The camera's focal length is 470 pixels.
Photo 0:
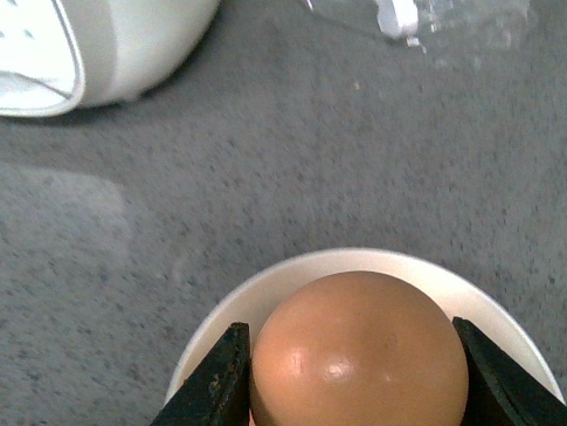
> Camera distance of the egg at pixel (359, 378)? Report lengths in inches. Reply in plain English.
Judging by eye, the egg at pixel (359, 378) is 3.1 in from the camera.
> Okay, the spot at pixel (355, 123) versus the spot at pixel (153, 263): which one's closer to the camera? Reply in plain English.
Weighing the spot at pixel (355, 123) against the spot at pixel (153, 263) for camera distance, the nearer is the spot at pixel (153, 263).
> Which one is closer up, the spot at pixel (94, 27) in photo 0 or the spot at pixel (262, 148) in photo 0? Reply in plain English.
Depth-wise, of the spot at pixel (94, 27) in photo 0 and the spot at pixel (262, 148) in photo 0, the nearer is the spot at pixel (94, 27) in photo 0.
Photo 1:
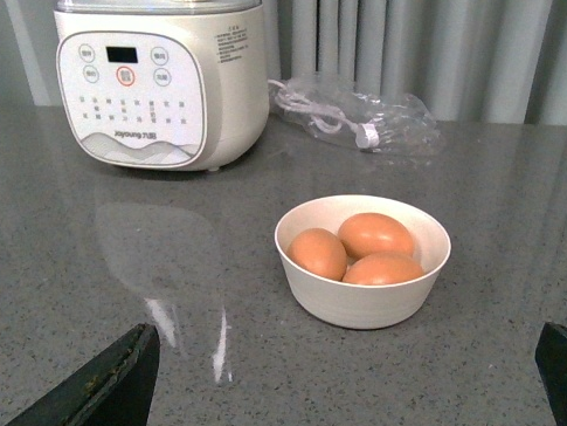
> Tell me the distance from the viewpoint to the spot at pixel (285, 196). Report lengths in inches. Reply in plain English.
The camera's distance to the spot at pixel (285, 196) comes out to 18.8 in.
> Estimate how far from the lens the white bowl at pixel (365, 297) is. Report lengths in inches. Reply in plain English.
The range from the camera to the white bowl at pixel (365, 297) is 10.7 in.
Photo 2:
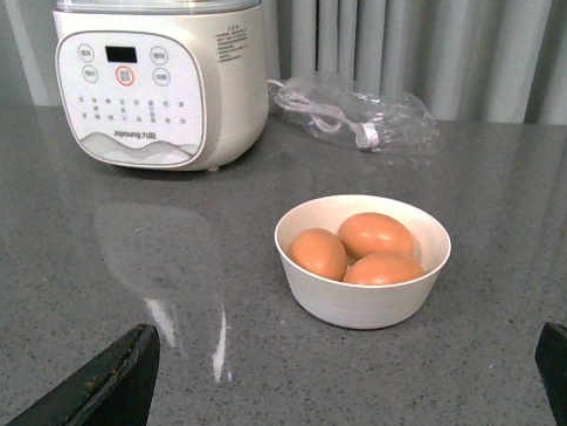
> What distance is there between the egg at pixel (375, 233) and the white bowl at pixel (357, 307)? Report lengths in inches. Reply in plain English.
In the real scene, the egg at pixel (375, 233) and the white bowl at pixel (357, 307) are separated by 2.7 in, point to point.
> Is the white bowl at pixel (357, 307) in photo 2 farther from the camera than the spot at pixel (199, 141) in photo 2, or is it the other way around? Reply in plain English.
Between the white bowl at pixel (357, 307) in photo 2 and the spot at pixel (199, 141) in photo 2, the greater distance from the camera belongs to the spot at pixel (199, 141) in photo 2.
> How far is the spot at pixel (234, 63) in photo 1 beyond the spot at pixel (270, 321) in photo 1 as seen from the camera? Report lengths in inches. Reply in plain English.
Along the optical axis, the spot at pixel (234, 63) in photo 1 is offset behind the spot at pixel (270, 321) in photo 1 by 6.3 in.
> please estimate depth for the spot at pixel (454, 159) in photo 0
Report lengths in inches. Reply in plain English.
Seen from the camera, the spot at pixel (454, 159) in photo 0 lies at a depth of 10.2 in.
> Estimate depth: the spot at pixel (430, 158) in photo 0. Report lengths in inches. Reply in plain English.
The distance between the lens and the spot at pixel (430, 158) in photo 0 is 10.3 in.
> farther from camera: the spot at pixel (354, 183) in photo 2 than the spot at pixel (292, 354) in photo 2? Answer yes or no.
Yes
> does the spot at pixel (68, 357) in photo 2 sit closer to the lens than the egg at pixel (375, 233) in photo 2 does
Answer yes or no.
Yes
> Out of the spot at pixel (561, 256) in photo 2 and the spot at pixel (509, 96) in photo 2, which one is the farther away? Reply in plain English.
Comparing the spot at pixel (509, 96) in photo 2 and the spot at pixel (561, 256) in photo 2, the more distant object is the spot at pixel (509, 96) in photo 2.
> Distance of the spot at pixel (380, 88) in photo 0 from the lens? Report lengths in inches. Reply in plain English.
Relative to the camera, the spot at pixel (380, 88) in photo 0 sits at a depth of 12.1 in.
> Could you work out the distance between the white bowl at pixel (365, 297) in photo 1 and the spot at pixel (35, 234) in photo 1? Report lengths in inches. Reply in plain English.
The distance from the white bowl at pixel (365, 297) in photo 1 to the spot at pixel (35, 234) in photo 1 is 12.0 in.
